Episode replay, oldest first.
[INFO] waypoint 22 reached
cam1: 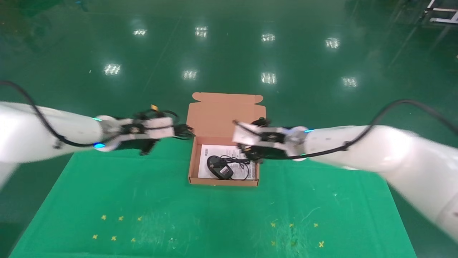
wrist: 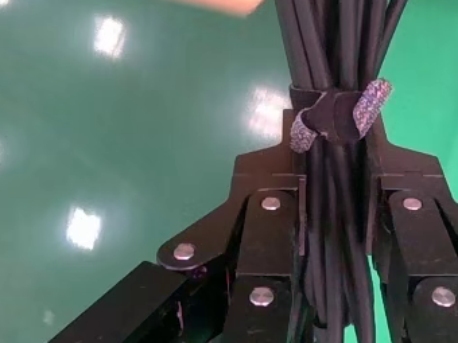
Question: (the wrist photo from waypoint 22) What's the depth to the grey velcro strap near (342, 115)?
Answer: 0.136 meters.

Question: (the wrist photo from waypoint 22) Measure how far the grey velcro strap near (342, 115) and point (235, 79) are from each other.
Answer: 0.253 meters.

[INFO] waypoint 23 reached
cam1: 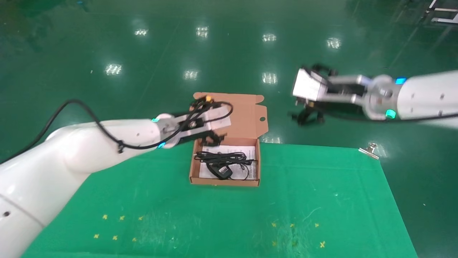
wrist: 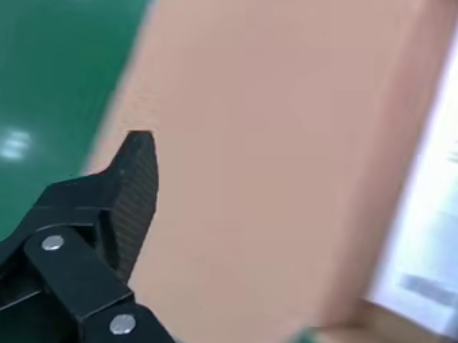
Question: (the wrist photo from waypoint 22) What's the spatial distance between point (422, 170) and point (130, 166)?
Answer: 0.364 meters.

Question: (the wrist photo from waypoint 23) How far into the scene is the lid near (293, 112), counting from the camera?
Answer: 0.365 meters.

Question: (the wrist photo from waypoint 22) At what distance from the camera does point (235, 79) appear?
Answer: 0.383 meters.

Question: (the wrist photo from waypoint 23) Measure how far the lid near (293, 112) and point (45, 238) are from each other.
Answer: 0.267 meters.

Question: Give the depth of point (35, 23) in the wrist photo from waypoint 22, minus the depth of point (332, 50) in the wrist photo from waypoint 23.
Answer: 0.158 meters.

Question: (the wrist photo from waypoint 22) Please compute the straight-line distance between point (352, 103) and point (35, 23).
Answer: 0.437 meters.

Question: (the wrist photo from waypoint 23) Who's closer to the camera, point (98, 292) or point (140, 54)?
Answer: Point (98, 292).

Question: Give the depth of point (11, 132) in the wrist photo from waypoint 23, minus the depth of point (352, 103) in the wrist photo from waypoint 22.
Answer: 0.449 meters.

